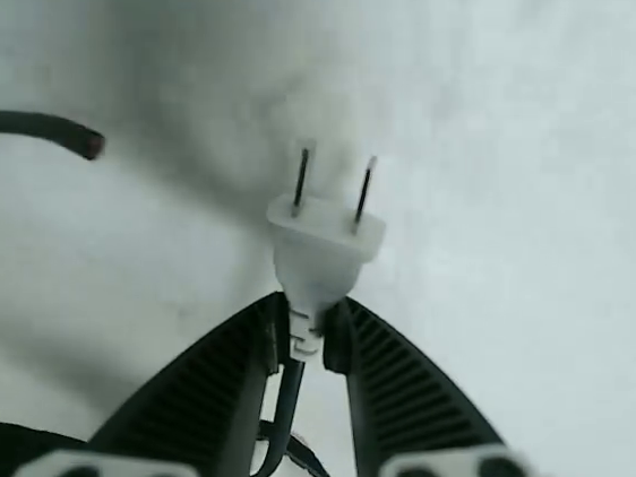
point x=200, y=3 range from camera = 9.4cm
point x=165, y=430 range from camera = 8.8cm
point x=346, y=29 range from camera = 9.1cm
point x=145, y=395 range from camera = 9.6cm
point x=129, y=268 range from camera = 15.5cm
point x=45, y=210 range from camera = 14.5cm
